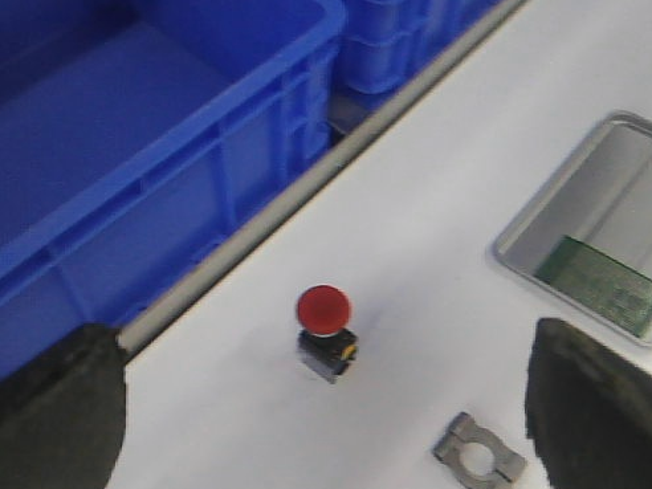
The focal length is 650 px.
Does the surface at (90, 396) or the surface at (510, 123) sit farther from the camera? surface at (510, 123)
What depth does the camera see the surface at (253, 327) at (inches)? Number only. 21
Next: the surface at (443, 444) or the surface at (33, 402), which is closer to the camera? surface at (33, 402)
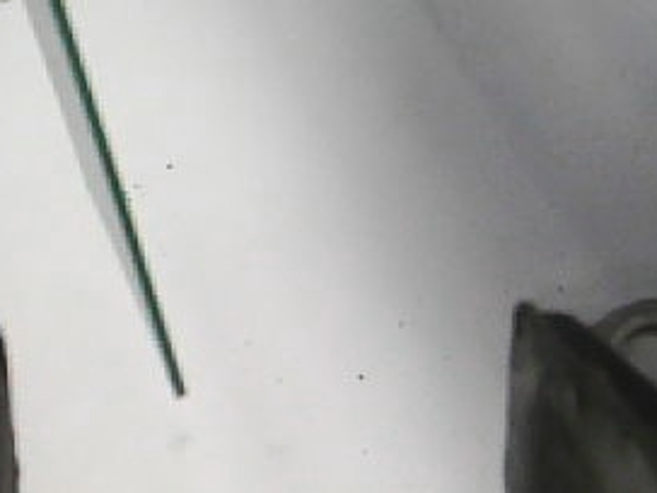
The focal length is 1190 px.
What depth does the camera see the surface at (457, 467) at (inches)? Number only. 14
